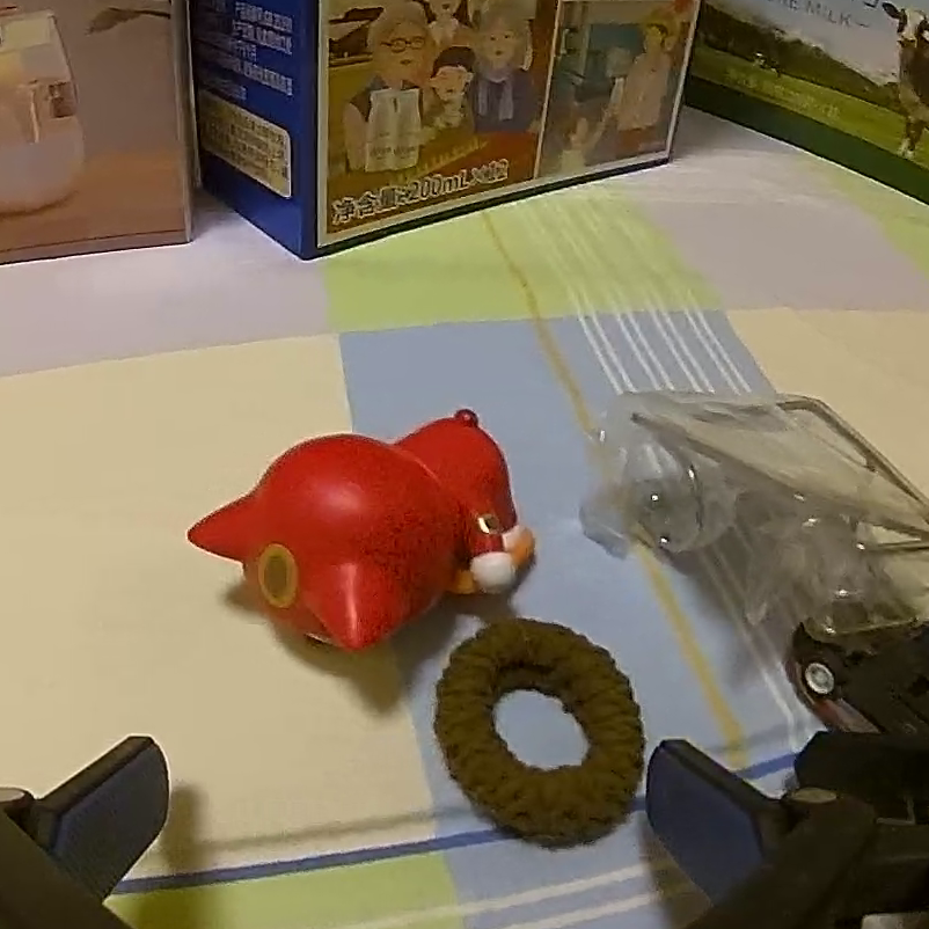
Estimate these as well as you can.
### When the blue milk carton box @ 906,23 is moved to the red figurine, is the motion up or down in the image?
down

### For the blue milk carton box @ 906,23, the stationary target, which direction must the red figurine be moved horizontally in the image?
right

### So the gripper opens to 9.5 centimeters. Is the red figurine too wide for it? (Y/N)
N

### Taking the red figurine as the reference, is the blue milk carton box @ 906,23 farther or closer from the camera's point of view?
farther

